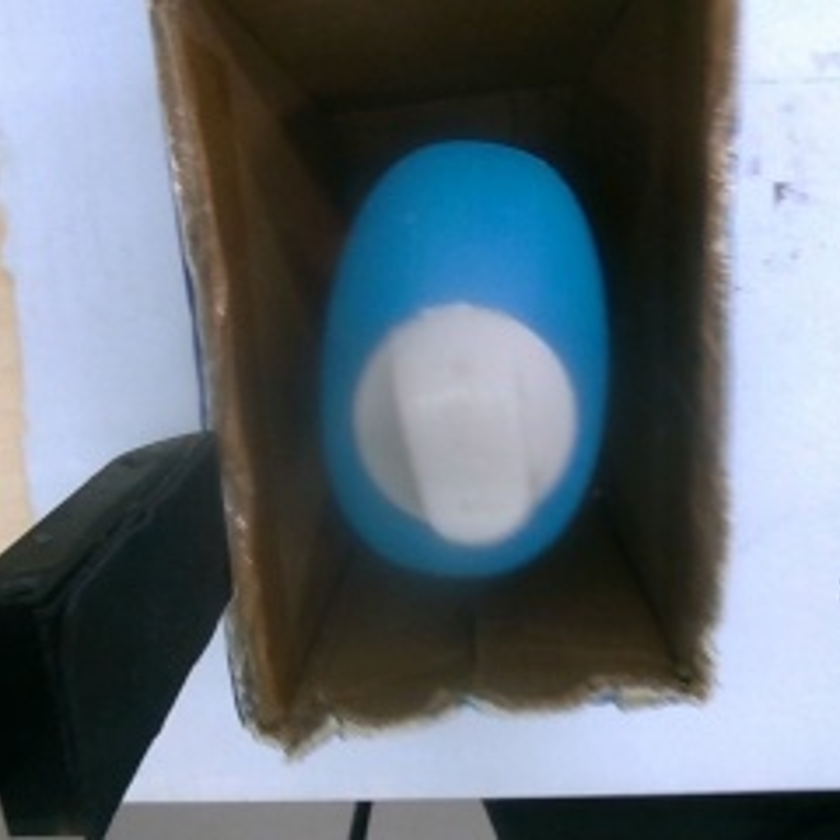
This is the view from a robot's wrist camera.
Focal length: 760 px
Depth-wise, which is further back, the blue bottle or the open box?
Between the blue bottle and the open box, the more distant from the lens is the open box.
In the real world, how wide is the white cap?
A gripper closing on the white cap needs an opening of about 3.3 cm.
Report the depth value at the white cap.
The white cap appears at a camera distance of 10.4 cm.
